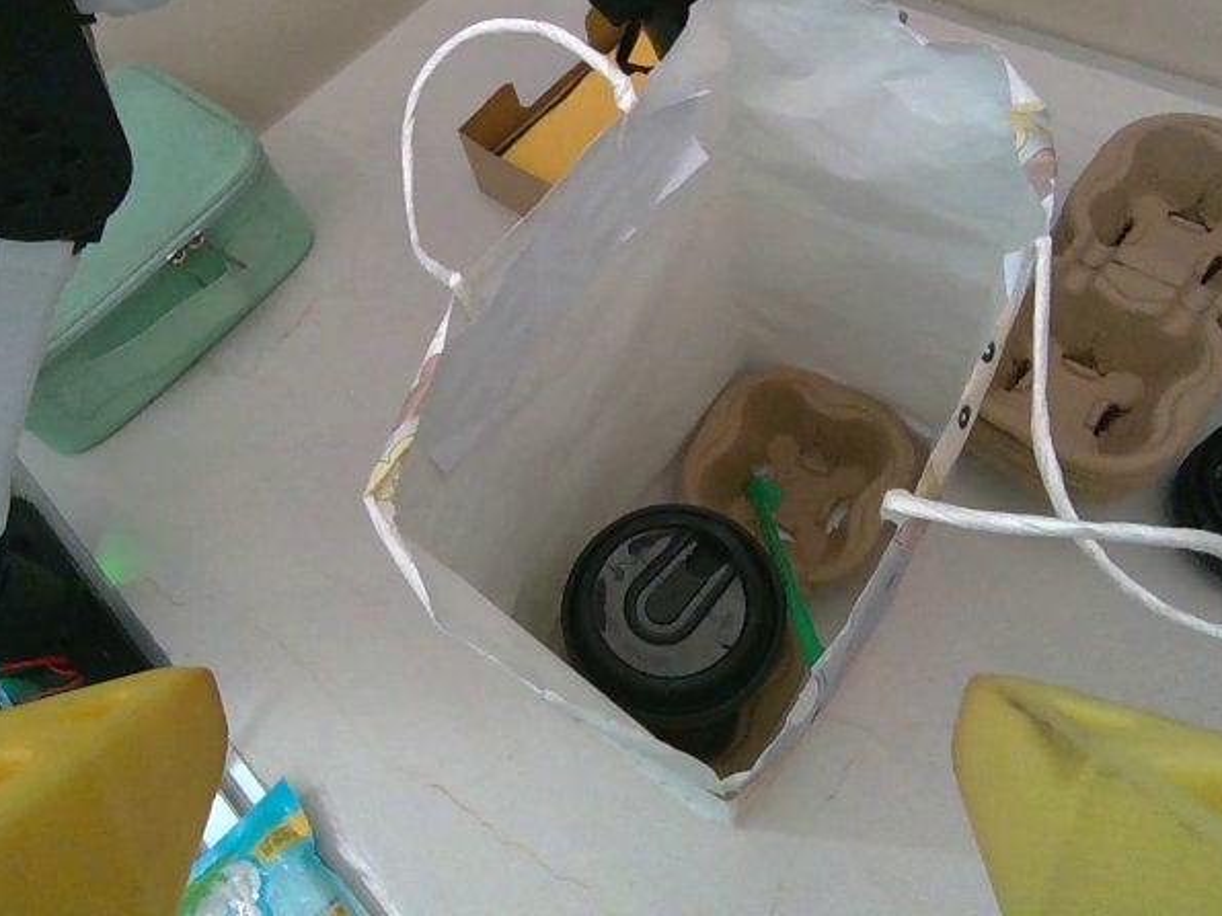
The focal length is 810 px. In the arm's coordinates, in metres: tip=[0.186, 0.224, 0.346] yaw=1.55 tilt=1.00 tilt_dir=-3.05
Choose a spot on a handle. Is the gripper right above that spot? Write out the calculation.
Handle: pixel (1077, 535)
Where the gripper would land: (706, 843)
Gap right in the image: about 0.080 m
Gap up in the image: about 0.038 m
Image right, in the arm's axes = (cos(yaw), sin(yaw)) = (cos(1.55), sin(1.55)) = (0.021, 1.000)
Image up, in the arm's axes = (-sin(yaw), cos(yaw)) = (-1.000, 0.021)
Move = gap right * image right + gap up * image up = 0.080 * (0.021, 1.000) + 0.038 * (-1.000, 0.021) = (-0.036, 0.081) m
New position = tip + move = (0.186, 0.224) + (-0.036, 0.081) = (0.150, 0.305) m
Length of the move = sqrt((-0.036)^2 + 0.081^2) = 0.089 m
Lined up (within 0.02 m)? 0.089 >= 0.02, so no
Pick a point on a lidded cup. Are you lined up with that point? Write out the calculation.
Lidded cup: pixel (676, 611)
Where the gripper would land: (706, 843)
Gap right in the image: about -0.002 m
Gap up in the image: about 0.075 m
Image right, in the arm's axes = (cos(yaw), sin(yaw)) = (cos(1.55), sin(1.55)) = (0.021, 1.000)
Image up, in the arm's axes = (-sin(yaw), cos(yaw)) = (-1.000, 0.021)
Move = gap right * image right + gap up * image up = -0.002 * (0.021, 1.000) + 0.075 * (-1.000, 0.021) = (-0.075, 0.000) m
New position = tip + move = (0.186, 0.224) + (-0.075, 0.000) = (0.111, 0.224) m
Length of the move = sqrt((-0.075)^2 + 0.000^2) = 0.075 m
Lined up (within 0.02 m)? 0.075 >= 0.02, so no
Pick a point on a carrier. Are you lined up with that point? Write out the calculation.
Carrier: pixel (810, 446)
Where the gripper would land: (706, 843)
Gap right in the image: about 0.072 m
Gap up in the image: about 0.197 m
Image right, in the arm's axes = (cos(yaw), sin(yaw)) = (cos(1.55), sin(1.55)) = (0.021, 1.000)
Image up, in the arm's axes = (-sin(yaw), cos(yaw)) = (-1.000, 0.021)
Move = gap right * image right + gap up * image up = 0.072 * (0.021, 1.000) + 0.197 * (-1.000, 0.021) = (-0.195, 0.076) m
New position = tip + move = (0.186, 0.224) + (-0.195, 0.076) = (-0.009, 0.300) m
Length of the move = sqrt((-0.195)^2 + 0.076^2) = 0.209 m
Lined up (within 0.02 m)? 0.209 >= 0.02, so no
